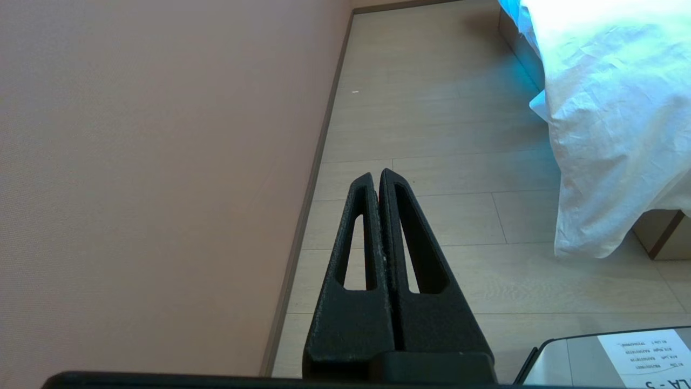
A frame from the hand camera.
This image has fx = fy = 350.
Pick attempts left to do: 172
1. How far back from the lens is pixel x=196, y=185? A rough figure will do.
Looks like 0.50 m.
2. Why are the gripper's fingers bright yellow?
They aren't yellow; the gripper's fingers are black.
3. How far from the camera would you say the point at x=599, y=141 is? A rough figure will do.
0.53 m, roughly.
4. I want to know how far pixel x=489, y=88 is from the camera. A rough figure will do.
Pixel x=489, y=88 sits about 1.41 m away.
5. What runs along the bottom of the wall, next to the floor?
A brown baseboard
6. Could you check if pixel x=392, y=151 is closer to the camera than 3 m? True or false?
true
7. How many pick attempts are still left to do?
172 pick attempts
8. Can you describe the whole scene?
A black two-fingered gripper with its tips together points over a pale wood-look floor, with a plain pinkish-beige wall on the left. On the right, a white sheet-like cloth with a bluish tint hangs over something, and a grey object with a white printed label sits in the lower corner.
